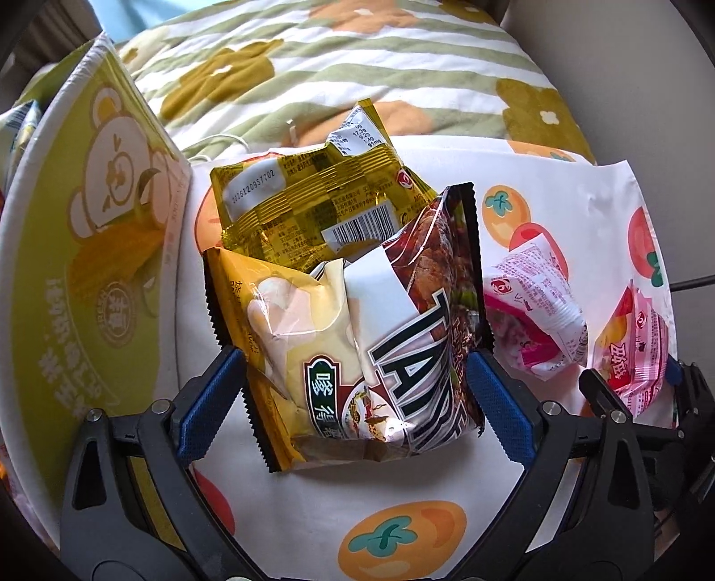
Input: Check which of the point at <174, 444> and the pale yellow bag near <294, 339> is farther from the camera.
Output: The pale yellow bag near <294, 339>
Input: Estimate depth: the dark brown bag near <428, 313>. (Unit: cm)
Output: 9.0 cm
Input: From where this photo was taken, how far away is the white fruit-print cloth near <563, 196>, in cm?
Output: 18.9 cm
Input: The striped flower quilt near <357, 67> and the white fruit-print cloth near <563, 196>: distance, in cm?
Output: 50.2 cm
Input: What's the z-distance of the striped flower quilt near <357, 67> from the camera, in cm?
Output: 46.6 cm
